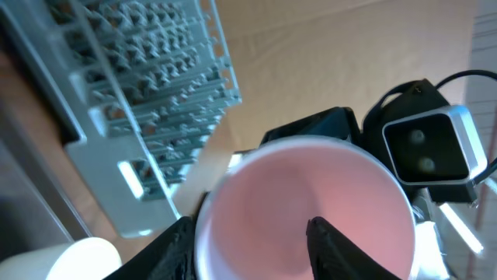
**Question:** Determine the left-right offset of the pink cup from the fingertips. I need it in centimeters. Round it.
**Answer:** Looks like 3 cm to the right.

